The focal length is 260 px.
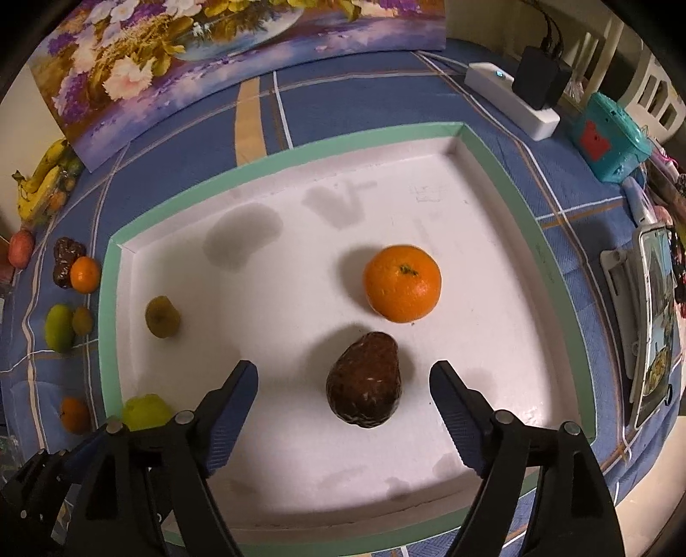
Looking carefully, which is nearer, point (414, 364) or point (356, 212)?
point (414, 364)

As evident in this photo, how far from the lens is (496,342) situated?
131 mm

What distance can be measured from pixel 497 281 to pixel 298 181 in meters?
0.15

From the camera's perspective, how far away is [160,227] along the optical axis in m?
0.16

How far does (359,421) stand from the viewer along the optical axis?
0.340 feet

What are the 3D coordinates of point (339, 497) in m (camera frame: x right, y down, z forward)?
(-0.001, 0.113, 0.114)

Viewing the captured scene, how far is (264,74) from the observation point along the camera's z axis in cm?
24.0

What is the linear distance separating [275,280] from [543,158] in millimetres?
259

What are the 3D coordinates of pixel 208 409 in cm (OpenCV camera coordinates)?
(-4.5, 3.8, 7.3)

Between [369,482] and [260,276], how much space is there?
136 mm

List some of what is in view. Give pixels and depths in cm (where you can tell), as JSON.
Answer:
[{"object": "flower painting", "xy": [215, 56]}, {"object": "white power strip", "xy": [510, 101], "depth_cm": 17.3}, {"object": "dark brown avocado", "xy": [365, 379], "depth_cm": 10.6}]

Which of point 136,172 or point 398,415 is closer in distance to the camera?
point 398,415

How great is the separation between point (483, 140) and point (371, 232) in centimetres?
14.1

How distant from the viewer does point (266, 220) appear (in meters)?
0.17

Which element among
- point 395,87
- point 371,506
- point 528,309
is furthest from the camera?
point 395,87

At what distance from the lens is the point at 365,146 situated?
6.17 inches

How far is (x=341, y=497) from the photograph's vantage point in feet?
0.37

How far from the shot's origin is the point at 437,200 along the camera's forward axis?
160 millimetres
